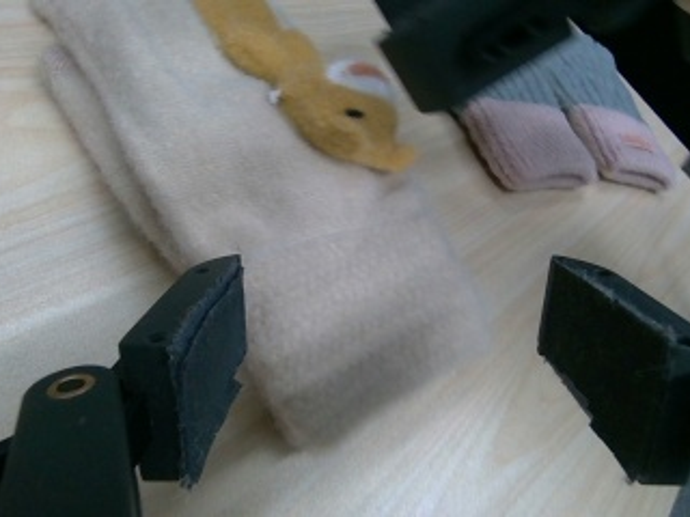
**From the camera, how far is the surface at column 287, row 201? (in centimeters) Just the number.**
14

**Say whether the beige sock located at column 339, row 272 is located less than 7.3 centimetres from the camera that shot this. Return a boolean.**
False

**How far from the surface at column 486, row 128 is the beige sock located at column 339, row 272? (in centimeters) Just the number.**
14

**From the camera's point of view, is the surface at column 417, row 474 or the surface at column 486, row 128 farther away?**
surface at column 486, row 128

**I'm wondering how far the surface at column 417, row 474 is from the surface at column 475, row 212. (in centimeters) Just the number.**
12

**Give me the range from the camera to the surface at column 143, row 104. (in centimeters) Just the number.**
14

